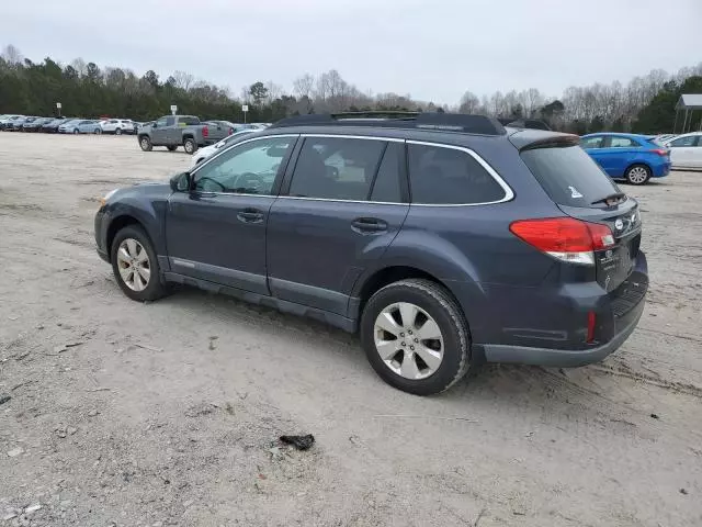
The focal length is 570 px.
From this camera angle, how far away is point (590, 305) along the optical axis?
317 cm

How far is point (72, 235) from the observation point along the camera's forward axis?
835cm

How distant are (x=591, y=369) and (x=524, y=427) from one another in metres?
1.06

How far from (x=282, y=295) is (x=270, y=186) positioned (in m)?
0.86

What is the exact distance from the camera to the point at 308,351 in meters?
4.41

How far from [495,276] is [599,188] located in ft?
3.50

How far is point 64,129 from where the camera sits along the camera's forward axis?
53.1m

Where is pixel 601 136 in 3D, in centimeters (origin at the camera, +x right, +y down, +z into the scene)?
(764, -386, 1728)

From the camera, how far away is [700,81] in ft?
174

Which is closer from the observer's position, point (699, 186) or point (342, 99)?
point (699, 186)

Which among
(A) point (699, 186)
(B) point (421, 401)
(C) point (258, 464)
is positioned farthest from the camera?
(A) point (699, 186)

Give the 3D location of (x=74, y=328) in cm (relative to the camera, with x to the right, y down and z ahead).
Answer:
(-234, 55, 479)

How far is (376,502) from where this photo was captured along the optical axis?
108 inches

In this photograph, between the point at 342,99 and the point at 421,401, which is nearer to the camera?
the point at 421,401

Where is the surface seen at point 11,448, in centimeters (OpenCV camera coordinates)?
(-187, 102, 312)

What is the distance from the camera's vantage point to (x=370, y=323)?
384 cm

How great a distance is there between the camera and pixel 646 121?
173 feet

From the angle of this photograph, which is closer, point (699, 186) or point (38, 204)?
point (38, 204)

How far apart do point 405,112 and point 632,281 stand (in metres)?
2.01

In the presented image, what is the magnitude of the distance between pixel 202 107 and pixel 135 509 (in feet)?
267

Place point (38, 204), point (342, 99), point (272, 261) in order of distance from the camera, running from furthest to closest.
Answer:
point (342, 99)
point (38, 204)
point (272, 261)

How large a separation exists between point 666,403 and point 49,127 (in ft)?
202

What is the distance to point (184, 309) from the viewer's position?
5312 millimetres
